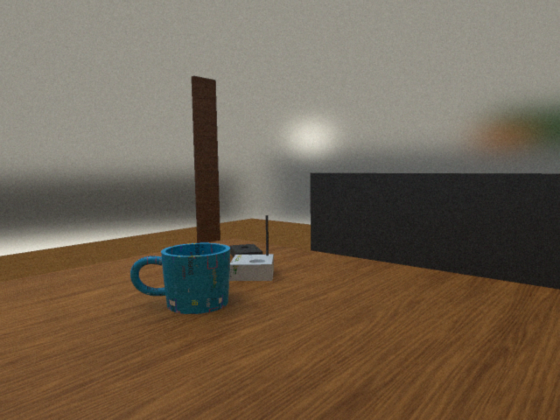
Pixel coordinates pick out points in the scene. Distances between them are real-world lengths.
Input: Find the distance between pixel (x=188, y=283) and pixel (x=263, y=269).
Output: 15.4 cm
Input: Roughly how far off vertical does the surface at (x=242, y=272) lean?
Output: 0°
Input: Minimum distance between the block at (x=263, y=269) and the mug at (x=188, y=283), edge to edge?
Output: 6.0 cm
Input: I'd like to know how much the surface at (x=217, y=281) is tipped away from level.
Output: 86°
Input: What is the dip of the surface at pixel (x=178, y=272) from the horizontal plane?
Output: 87°
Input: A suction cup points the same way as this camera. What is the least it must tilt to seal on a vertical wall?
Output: 6°
